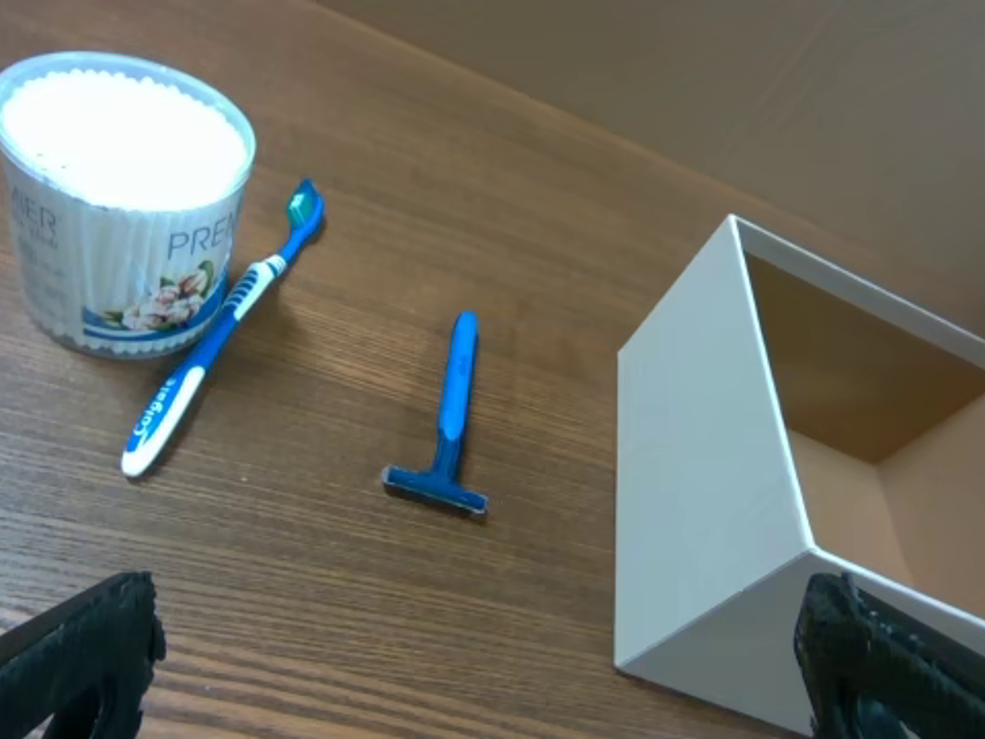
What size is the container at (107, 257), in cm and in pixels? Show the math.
Actual size ≈ 10.8 cm
Opposite edges: (122, 56), (122, 356)
Size in pixels = 356 - 56 = 300 px
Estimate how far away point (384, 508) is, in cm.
26.0
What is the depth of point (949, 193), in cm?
62.2
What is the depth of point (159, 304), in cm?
24.0
